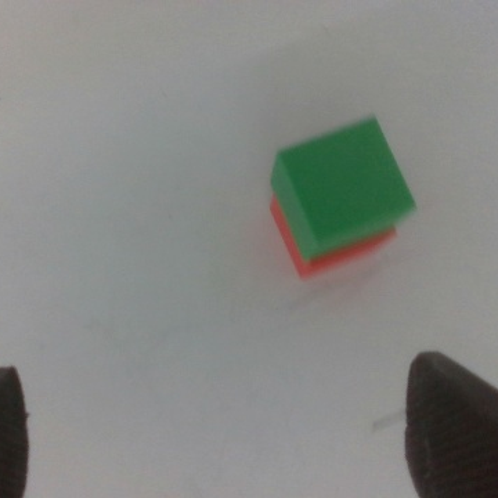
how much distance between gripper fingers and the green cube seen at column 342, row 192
The fingertips are 0.18 m from the green cube seen at column 342, row 192.
